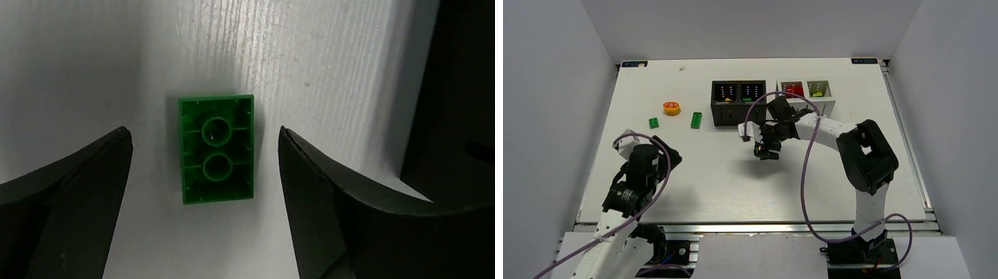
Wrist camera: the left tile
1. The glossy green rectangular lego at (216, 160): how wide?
3.1 cm
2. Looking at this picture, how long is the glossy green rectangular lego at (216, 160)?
4.6 cm
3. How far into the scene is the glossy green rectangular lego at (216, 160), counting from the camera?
15.0 cm
